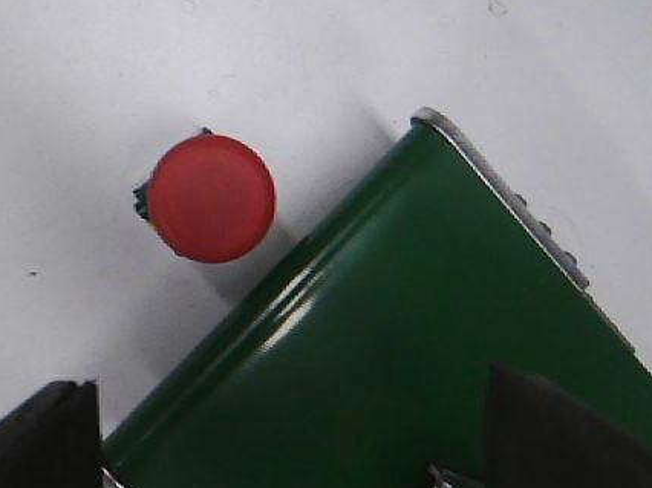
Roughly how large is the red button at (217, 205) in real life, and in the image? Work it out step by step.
Actual span ≈ 3.8 cm
Opposite edges: (166, 154), (256, 244)
Span in pixels = √((256 - 166)² + (244 - 154)²) = 127 px
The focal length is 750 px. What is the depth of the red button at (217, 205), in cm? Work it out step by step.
Depth = focal length · actual span / span in pixels = 750 · 3.8 / 127 = 22.4 cm
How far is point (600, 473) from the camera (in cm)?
8.7
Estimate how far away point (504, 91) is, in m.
0.321
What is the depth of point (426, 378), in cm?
25.3
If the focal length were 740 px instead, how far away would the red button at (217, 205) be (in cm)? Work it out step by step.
Depth = focal length · actual span / span in pixels = 740 · 3.8 / 127 = 22.1 cm
